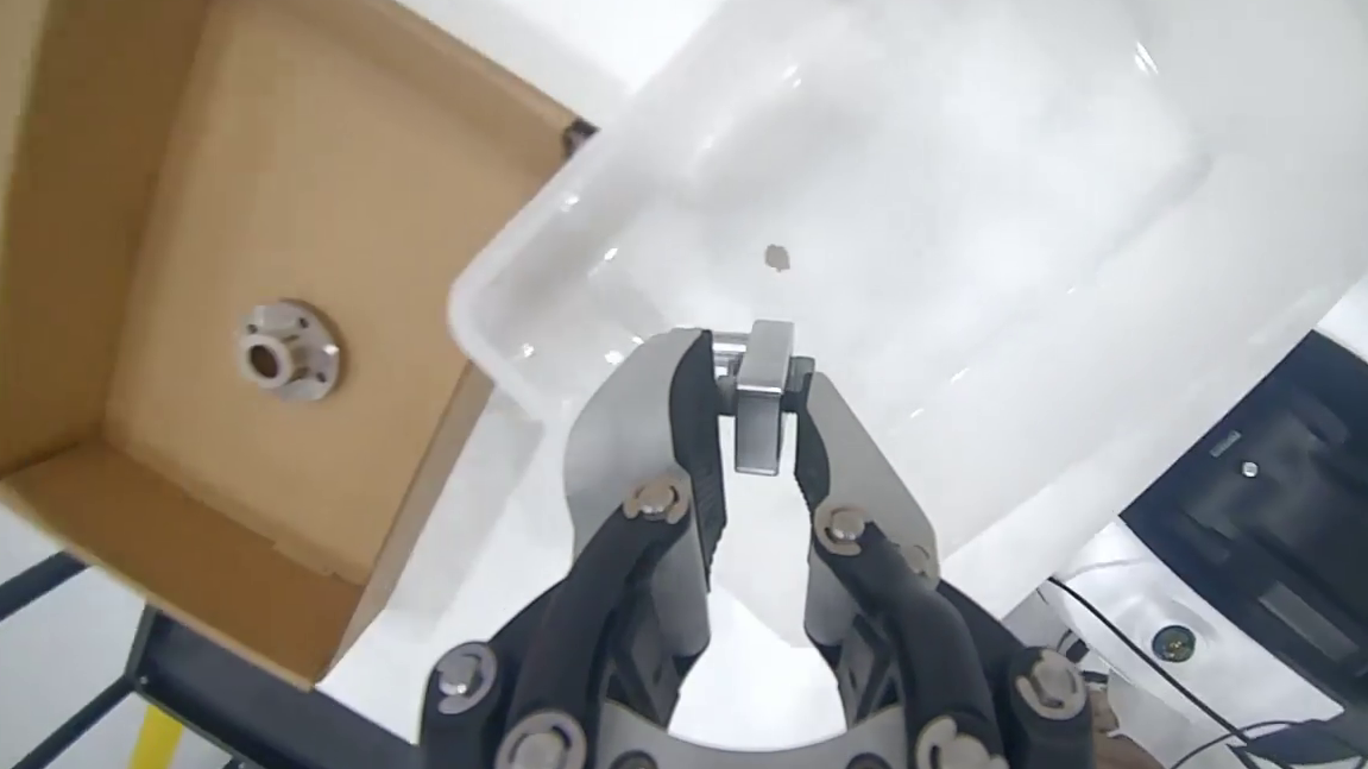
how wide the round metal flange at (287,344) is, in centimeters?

Approx. 5.1 centimeters

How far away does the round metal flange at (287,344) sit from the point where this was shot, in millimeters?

Approx. 291 millimeters

